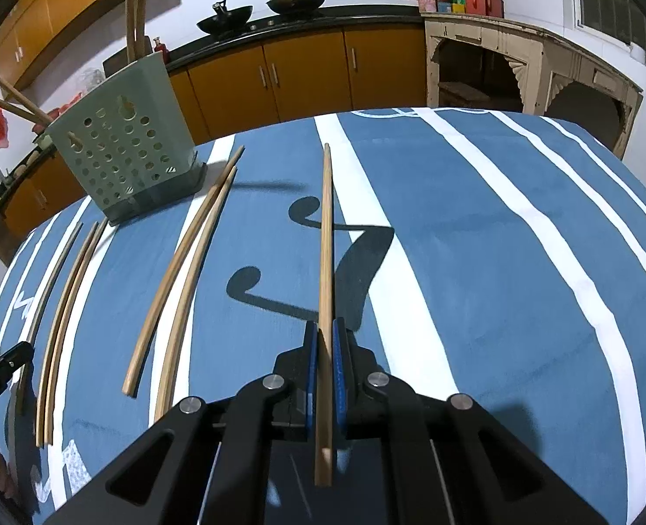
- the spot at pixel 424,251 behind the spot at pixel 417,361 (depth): 4.0 cm.
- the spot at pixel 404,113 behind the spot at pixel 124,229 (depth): 6.9 cm.
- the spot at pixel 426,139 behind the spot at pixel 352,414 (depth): 17.7 cm.
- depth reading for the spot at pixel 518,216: 16.2 cm.
